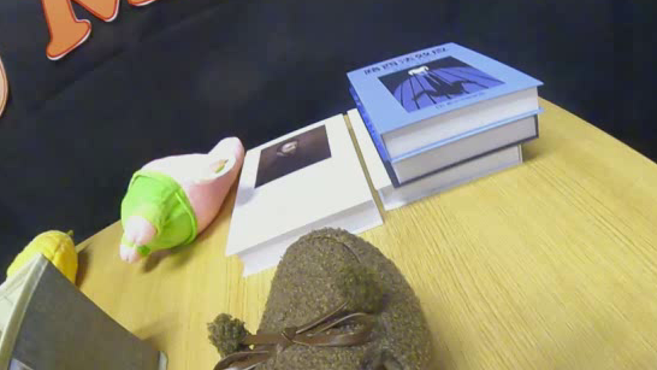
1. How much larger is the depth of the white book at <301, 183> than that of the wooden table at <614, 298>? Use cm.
23.8 cm
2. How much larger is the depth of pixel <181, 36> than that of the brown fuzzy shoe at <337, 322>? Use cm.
51.6 cm
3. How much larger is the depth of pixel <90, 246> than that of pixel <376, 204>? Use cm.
31.6 cm
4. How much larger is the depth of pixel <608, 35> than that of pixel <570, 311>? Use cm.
44.5 cm
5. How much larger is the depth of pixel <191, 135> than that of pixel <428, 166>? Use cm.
39.7 cm
